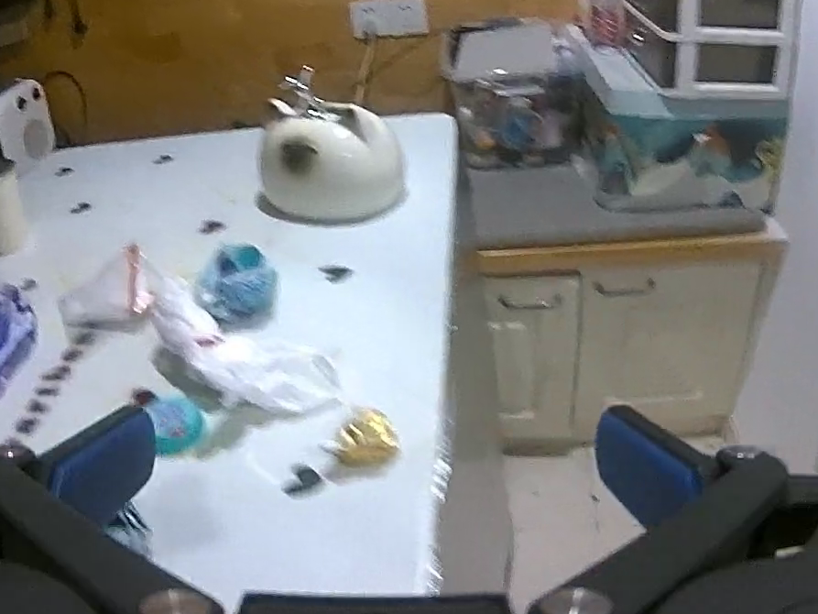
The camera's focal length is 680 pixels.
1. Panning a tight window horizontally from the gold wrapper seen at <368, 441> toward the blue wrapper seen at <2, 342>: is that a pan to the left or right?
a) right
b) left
b
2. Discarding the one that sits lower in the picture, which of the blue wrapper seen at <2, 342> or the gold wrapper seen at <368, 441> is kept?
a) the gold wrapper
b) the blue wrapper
b
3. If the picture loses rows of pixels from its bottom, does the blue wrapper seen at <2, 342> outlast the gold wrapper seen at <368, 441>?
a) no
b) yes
b
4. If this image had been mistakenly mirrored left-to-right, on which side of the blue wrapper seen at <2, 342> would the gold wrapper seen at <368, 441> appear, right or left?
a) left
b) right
a
